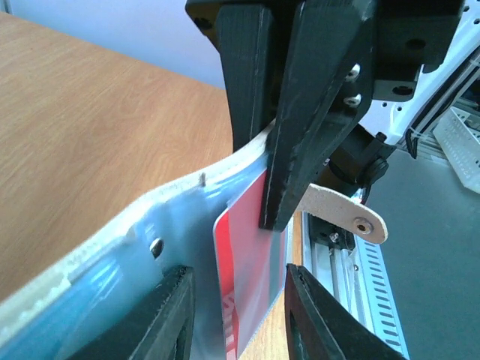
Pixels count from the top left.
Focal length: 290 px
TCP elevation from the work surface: 22.7 cm
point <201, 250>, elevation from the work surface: 23.2 cm
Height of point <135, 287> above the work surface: 23.7 cm
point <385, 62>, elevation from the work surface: 28.4 cm
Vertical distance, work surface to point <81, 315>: 24.2 cm
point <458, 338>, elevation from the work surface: 0.0 cm
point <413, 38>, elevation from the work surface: 29.7 cm
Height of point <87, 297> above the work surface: 24.5 cm
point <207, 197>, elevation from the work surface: 25.0 cm
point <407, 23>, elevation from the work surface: 30.1 cm
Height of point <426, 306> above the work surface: 0.0 cm
